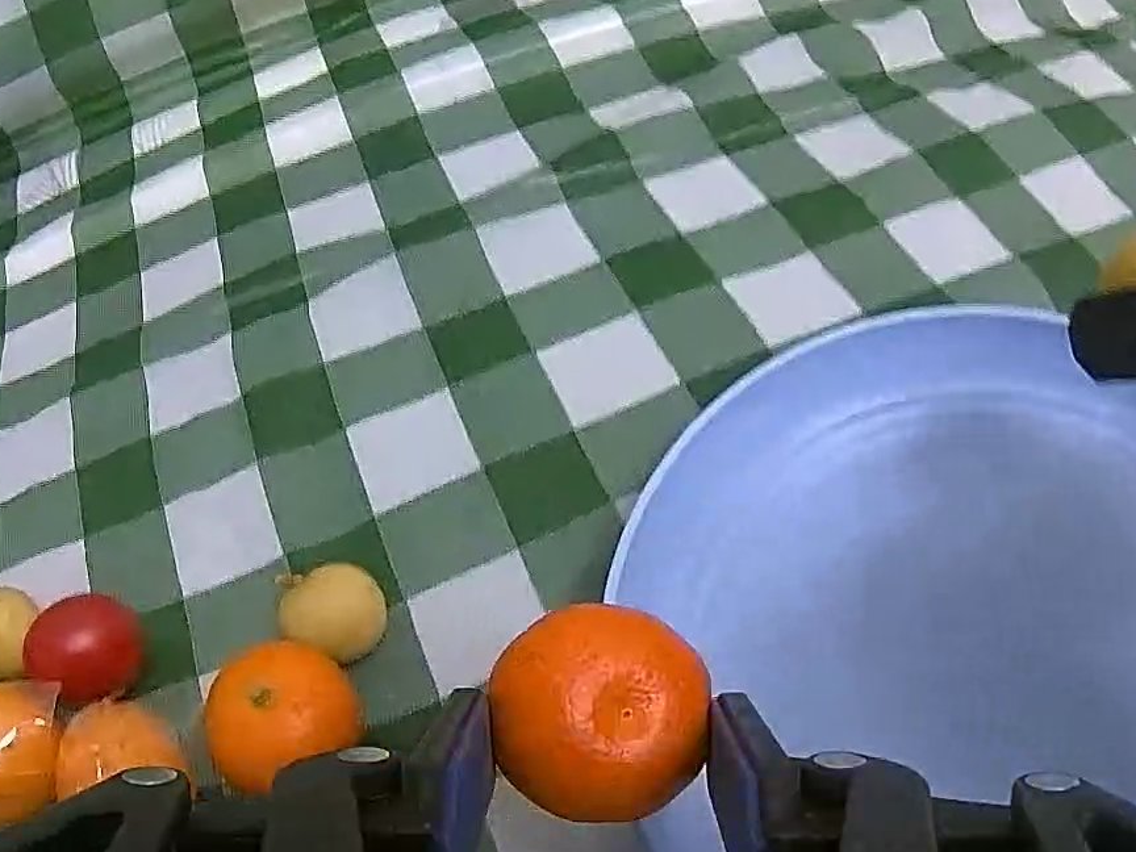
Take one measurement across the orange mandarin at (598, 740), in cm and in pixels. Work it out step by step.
Real size ≈ 3.2 cm
Edge pixels: (598, 604), (598, 822)
Size in the image = 822 - 604 = 218 px
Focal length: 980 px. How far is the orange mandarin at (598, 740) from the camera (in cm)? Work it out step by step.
Depth = focal length · real size / size in the image = 980 · 3.2 / 218 = 14.4 cm
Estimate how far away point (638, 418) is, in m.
0.275
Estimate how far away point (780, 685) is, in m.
0.221
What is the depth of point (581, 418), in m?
0.277
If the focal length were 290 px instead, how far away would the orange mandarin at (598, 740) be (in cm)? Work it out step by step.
Depth = focal length · real size / size in the image = 290 · 3.2 / 218 = 4.3 cm
